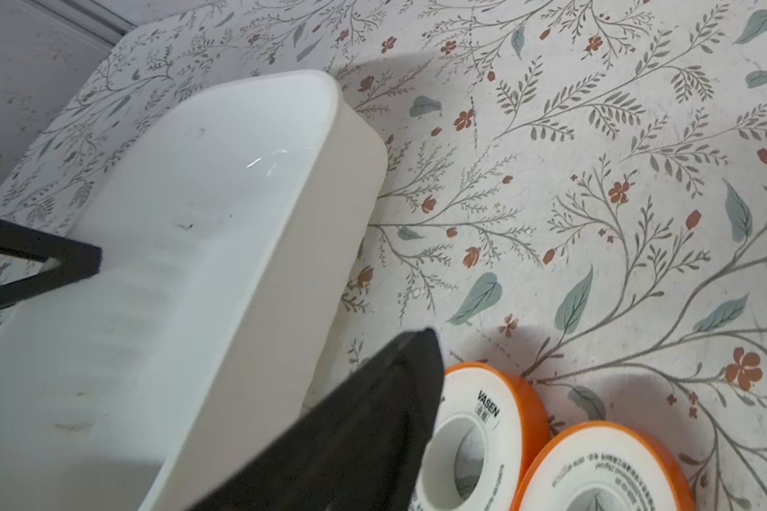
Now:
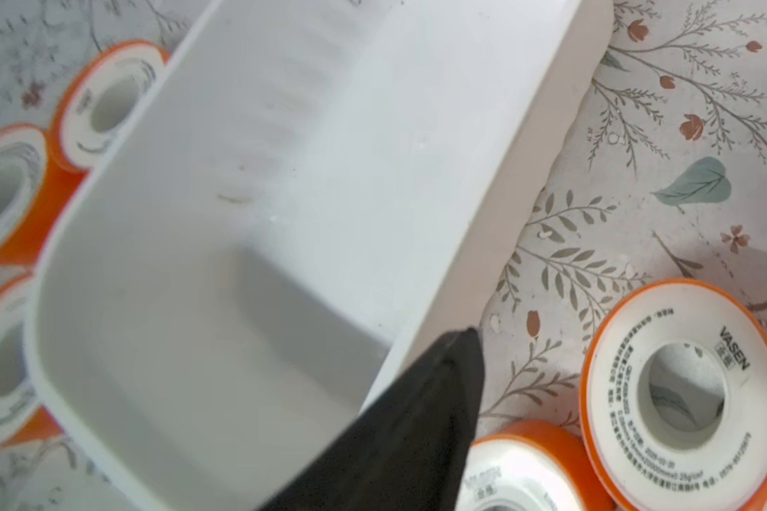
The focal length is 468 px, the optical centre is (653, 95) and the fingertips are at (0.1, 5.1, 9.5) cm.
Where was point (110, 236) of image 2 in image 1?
out of view
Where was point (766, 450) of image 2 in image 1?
[515, 471]
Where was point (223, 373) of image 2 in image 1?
out of view
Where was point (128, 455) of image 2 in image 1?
out of view
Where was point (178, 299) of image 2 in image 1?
out of view
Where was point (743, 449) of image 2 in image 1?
[499, 480]
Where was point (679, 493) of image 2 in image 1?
out of view
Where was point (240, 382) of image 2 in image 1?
out of view
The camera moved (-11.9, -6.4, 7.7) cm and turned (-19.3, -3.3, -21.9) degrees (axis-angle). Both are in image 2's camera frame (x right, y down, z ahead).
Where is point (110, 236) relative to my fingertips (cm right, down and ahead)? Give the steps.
Same point in image 1: out of view, so can't triangulate
Depth by eye ~ 19.0 cm
Right of the camera ~ -22.2 cm
Down from the camera ~ 5.4 cm
From the fingertips = (right, down, depth) - fingertips = (-22.2, 5.4, 19.0) - (0.1, 5.1, 9.5) = (-22.3, 0.3, 9.5) cm
Between the fingers? no
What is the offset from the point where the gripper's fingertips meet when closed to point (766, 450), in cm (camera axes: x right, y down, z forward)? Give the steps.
Same point in image 1: (515, 471)
Lens distortion: small
Without the rotation = (515, 471) rotated by (19.3, 3.3, 21.9) degrees = (482, 203)
Parallax in x = 482 - 766 = -284 px
Pixels from centre = 482 - 653 = -171 px
Depth = (focal length * move right - pixels from centre * move ahead) / parallax = (468 * (-11.9) - (-171) * 7.7) / (-284) = (-5569.2 - (-1316.7)) / (-284) = -4252.5 / (-284) = 15.0 cm
Right of the camera ~ 3.6 cm
Down from the camera ~ 10.6 cm
From the fingertips = (right, down, depth) - fingertips = (3.6, 10.6, 15.0) - (0.1, 5.1, 9.5) = (3.5, 5.5, 5.5) cm
Between the fingers? no
